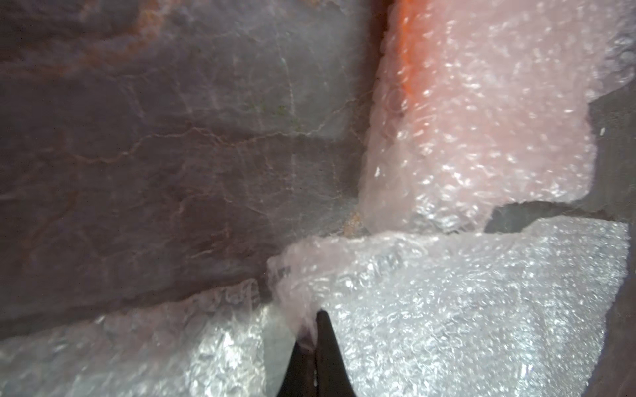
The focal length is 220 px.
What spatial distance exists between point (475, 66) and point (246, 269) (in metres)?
0.122

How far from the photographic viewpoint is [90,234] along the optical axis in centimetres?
7.8

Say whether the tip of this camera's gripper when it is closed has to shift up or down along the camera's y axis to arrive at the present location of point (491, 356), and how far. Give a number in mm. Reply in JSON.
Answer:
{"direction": "down", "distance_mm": 63}

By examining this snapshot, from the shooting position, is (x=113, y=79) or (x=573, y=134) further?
(x=573, y=134)

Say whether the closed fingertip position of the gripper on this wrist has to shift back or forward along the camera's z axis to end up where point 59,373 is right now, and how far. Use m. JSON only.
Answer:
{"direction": "back", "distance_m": 0.018}

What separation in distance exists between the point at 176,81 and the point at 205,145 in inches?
0.91

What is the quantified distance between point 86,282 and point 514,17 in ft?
0.617

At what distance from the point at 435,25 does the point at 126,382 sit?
17.5 cm

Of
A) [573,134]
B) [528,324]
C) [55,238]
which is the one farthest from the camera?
[528,324]

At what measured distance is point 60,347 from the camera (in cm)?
7.8

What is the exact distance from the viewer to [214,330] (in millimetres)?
96

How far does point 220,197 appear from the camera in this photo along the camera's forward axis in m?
0.093

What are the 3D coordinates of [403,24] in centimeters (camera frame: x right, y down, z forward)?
(3.5, -6.4, 8.8)

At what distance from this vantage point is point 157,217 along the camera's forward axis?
0.280 feet

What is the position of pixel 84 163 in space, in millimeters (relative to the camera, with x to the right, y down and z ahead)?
(-79, -10, 75)

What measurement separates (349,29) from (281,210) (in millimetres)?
85

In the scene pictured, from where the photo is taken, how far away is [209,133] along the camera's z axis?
0.088 metres

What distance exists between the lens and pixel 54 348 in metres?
0.077

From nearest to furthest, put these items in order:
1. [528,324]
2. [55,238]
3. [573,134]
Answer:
[55,238]
[573,134]
[528,324]

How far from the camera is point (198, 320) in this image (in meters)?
0.095

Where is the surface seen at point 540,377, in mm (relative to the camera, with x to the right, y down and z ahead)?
(196, 148, 193)

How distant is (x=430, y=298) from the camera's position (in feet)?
0.452

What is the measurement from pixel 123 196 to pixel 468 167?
0.128 metres

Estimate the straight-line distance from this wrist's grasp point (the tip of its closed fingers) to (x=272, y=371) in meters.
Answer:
0.042

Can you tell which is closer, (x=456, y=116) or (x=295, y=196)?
(x=456, y=116)

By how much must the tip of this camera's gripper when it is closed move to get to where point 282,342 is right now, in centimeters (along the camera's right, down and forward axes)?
(-1.7, 1.9, 1.7)

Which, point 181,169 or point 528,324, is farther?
point 528,324
